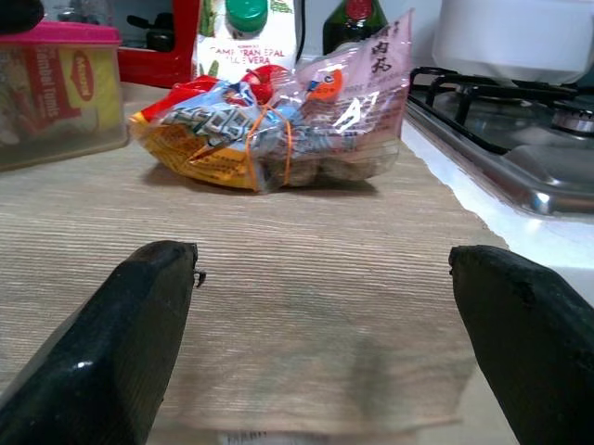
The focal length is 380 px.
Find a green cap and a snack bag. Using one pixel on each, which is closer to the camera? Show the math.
Green cap: pixel (248, 14), depth ≈ 24.3 cm
Snack bag: pixel (330, 120), depth ≈ 16.6 cm
Compare the depths: 16.6 < 24.3
Answer: snack bag
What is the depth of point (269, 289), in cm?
15.2
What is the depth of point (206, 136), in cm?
16.3
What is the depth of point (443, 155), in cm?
28.5
